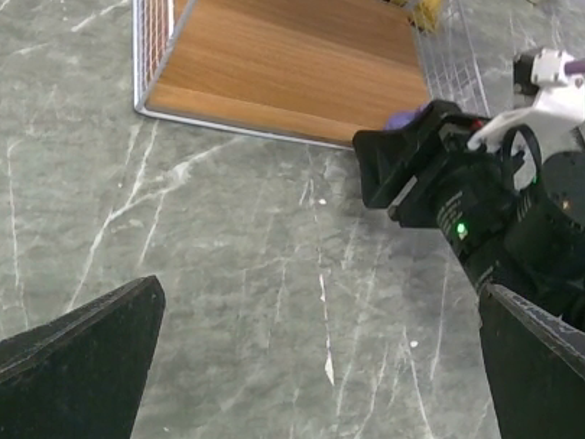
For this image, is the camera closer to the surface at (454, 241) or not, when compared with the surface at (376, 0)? Yes
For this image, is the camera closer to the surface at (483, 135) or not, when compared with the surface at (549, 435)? No
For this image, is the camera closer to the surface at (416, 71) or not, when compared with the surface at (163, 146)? No
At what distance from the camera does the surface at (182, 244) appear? 16.0 inches, roughly.
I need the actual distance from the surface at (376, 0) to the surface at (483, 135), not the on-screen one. Looks like 12.0 inches.
